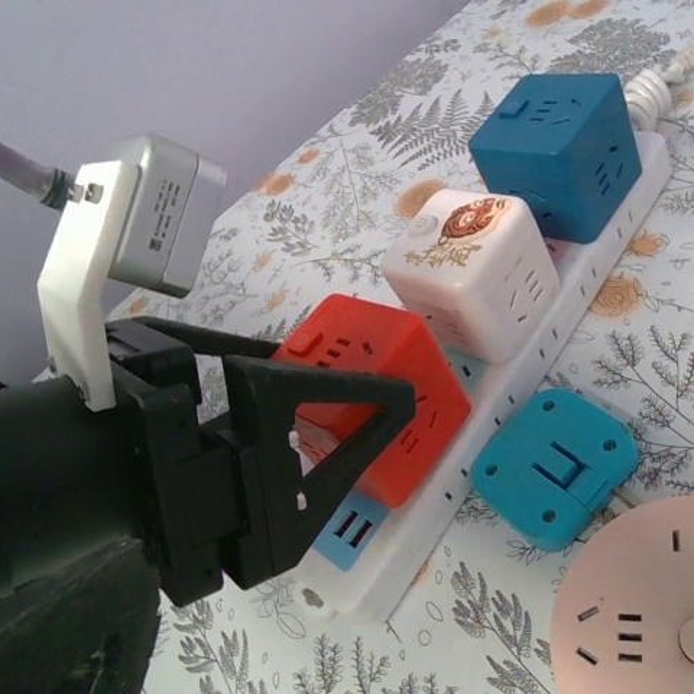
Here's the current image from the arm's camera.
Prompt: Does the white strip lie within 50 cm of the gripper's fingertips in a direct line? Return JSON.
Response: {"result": true}

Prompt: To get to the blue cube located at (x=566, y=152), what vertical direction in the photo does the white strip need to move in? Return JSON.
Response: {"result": "up"}

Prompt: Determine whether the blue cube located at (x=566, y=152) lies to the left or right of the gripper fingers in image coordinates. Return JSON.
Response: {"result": "right"}

